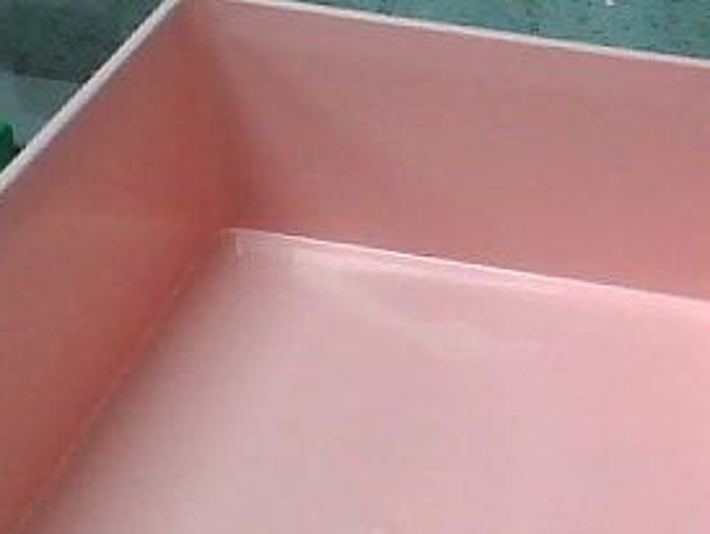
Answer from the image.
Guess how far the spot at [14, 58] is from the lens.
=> About 534 mm.
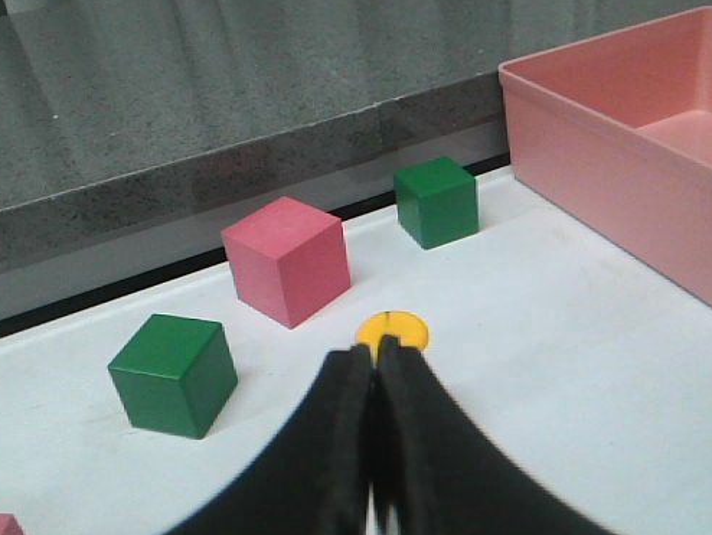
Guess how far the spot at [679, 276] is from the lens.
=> About 462 mm.
